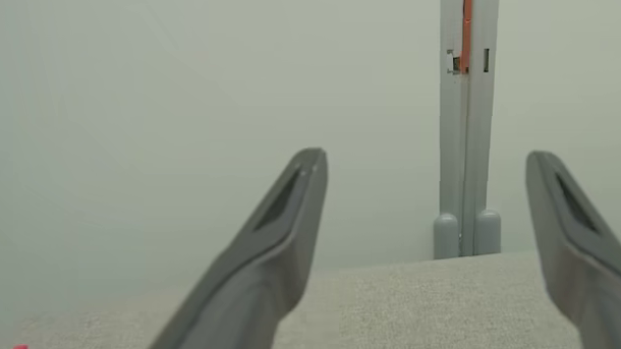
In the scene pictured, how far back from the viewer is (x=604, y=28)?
62.9cm

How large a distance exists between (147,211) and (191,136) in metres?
0.13

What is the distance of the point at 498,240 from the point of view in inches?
30.14

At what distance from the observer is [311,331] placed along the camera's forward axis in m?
0.37

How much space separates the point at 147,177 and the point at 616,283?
0.73m

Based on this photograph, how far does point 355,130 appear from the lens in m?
0.71

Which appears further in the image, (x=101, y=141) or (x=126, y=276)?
(x=126, y=276)

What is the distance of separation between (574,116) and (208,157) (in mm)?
537

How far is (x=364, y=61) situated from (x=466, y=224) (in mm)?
308

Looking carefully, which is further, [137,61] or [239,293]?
[137,61]

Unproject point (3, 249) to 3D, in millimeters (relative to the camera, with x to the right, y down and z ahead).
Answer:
(-432, 106, 801)

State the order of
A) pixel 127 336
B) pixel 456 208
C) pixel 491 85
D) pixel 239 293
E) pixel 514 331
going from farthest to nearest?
pixel 456 208, pixel 491 85, pixel 127 336, pixel 514 331, pixel 239 293

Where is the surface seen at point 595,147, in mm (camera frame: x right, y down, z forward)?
(436, -41, 700)

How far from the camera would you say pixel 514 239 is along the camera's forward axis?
770mm

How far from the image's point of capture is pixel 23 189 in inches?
30.01

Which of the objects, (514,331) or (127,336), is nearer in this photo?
(514,331)

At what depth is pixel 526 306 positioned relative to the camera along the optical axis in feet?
1.18

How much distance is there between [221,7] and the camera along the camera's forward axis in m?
0.65

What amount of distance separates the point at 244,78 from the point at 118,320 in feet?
1.18

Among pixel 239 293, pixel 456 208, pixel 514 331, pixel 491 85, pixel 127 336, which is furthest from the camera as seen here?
pixel 456 208

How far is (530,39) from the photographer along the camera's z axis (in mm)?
643

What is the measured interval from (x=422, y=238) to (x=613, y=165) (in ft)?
1.06

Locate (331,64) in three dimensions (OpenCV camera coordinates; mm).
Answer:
(30, -150, 673)
